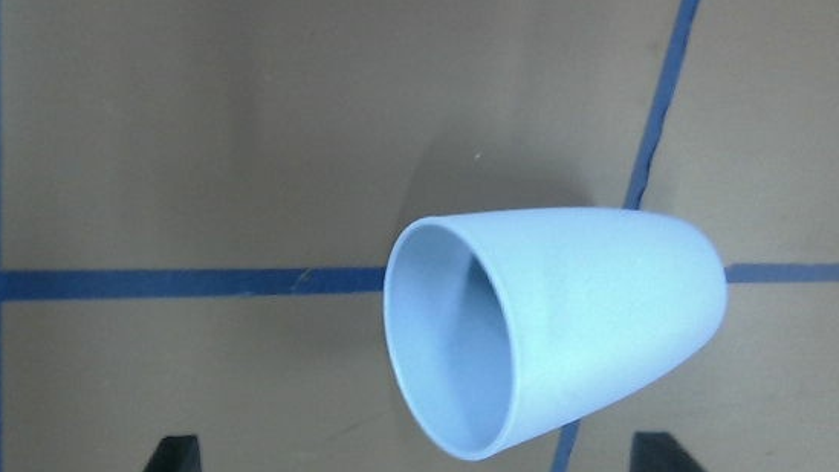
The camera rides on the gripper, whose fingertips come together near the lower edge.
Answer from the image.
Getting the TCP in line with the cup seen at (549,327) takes 0.04 meters to the right and 0.02 meters up.
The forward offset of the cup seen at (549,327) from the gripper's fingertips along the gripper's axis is 0.05 meters.
